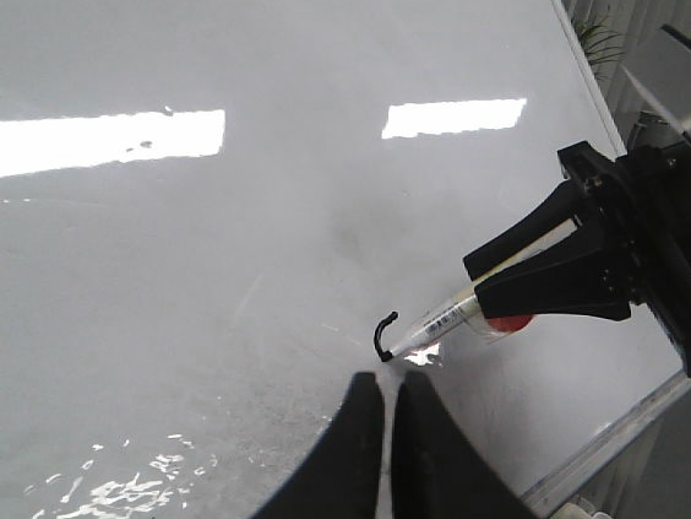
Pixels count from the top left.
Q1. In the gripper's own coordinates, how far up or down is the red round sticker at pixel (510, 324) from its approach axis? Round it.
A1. 8cm down

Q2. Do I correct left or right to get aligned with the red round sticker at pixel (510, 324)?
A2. right

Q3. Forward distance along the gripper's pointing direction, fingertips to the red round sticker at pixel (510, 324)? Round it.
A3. ~19cm

